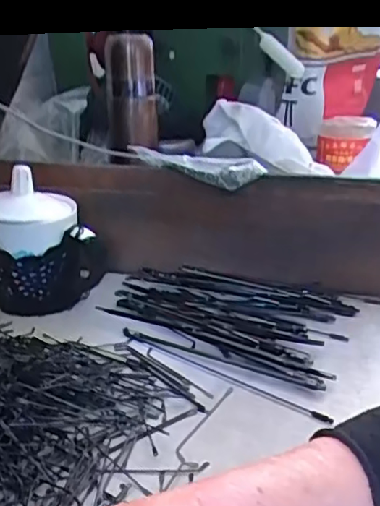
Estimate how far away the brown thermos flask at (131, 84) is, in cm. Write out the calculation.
Edges: (127, 31), (134, 145)
Real size: about 13.4 cm
Size in pixels = sqrt((134 - 127)^2 + (145 - 31)^2) = 114 px
Focal length: about 570 px
Depth = focal length * real size / size in pixels = 570 * 13.4 / 114 = 67.0 cm
